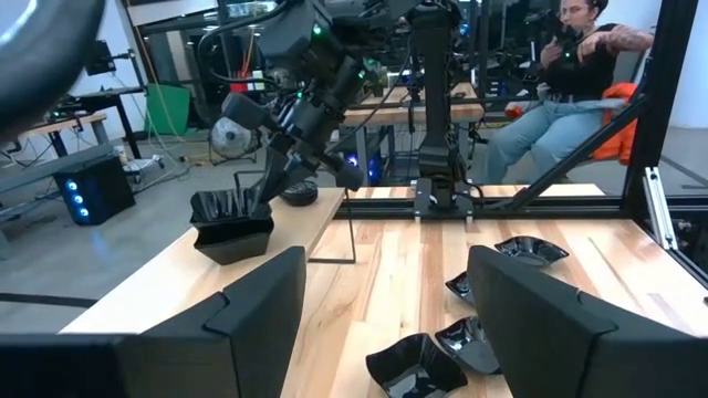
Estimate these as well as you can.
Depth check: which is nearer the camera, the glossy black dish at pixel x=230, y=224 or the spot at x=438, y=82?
the glossy black dish at pixel x=230, y=224
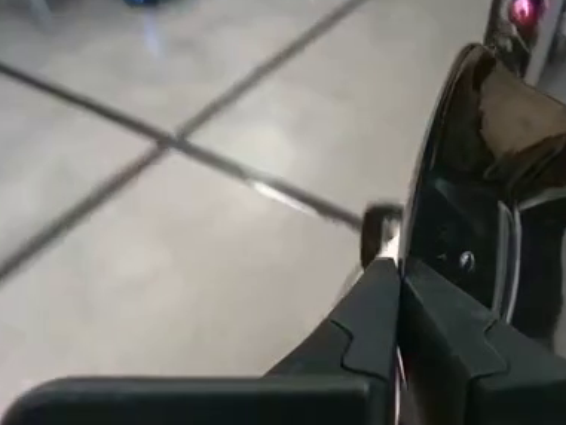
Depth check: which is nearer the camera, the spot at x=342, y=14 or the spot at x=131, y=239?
the spot at x=131, y=239
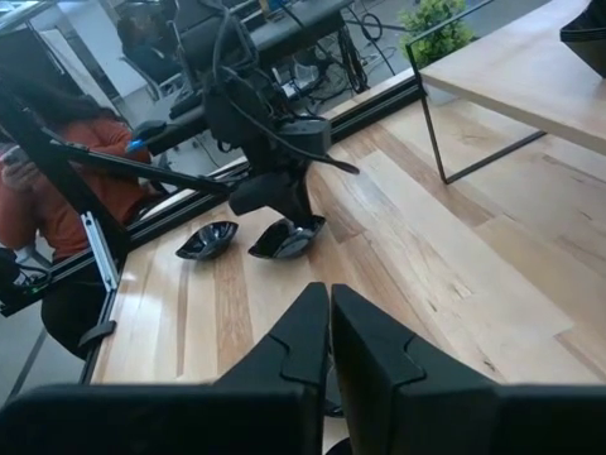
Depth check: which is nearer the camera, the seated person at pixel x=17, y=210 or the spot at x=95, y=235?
the spot at x=95, y=235
